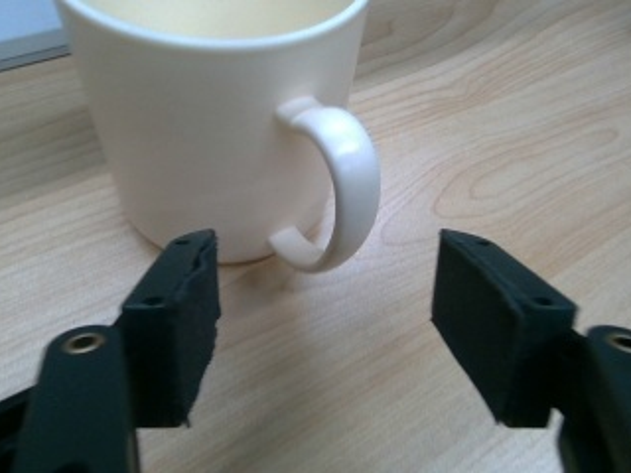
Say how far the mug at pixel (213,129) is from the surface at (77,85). 0.138 m
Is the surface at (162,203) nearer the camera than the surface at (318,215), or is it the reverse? the surface at (162,203)
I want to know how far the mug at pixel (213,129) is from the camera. 0.106 m
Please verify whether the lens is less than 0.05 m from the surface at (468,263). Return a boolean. false
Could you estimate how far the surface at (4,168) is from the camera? 0.167 m
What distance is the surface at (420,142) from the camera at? 0.210 m
